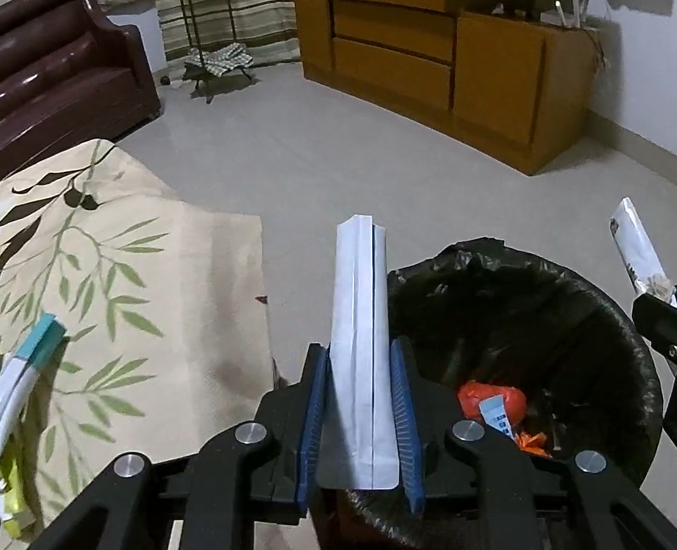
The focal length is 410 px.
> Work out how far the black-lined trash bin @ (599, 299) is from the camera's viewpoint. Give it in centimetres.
About 26.7cm.
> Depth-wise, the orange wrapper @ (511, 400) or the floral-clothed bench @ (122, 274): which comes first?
The floral-clothed bench.
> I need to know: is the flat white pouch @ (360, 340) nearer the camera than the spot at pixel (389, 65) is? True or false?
True.
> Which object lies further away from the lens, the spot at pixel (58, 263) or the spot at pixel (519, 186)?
The spot at pixel (519, 186).
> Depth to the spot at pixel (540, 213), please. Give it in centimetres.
About 108.0cm.
